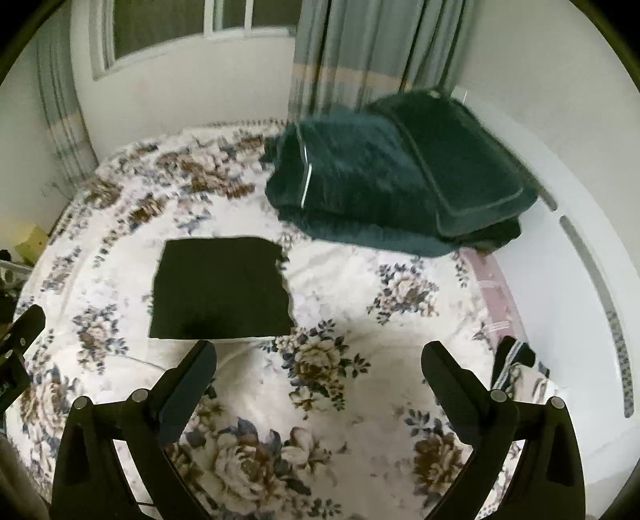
Question: Is the dark striped cloth at (x=511, y=360) less than 95 cm out from the lens? Reply YES or NO.
Answer: YES.

Question: Is point (x=170, y=170) less than 35 cm out from the lens? Reply YES or NO.
Answer: NO.

Question: Is point (x=469, y=274) less than 50 cm out from the lens? Reply YES or NO.
Answer: NO.

Question: Is point (x=323, y=315) less than 30 cm out from the lens? Reply YES or NO.
Answer: NO.

Question: Is point (x=301, y=253) less than 100 cm out from the lens? Reply YES or NO.
Answer: YES.

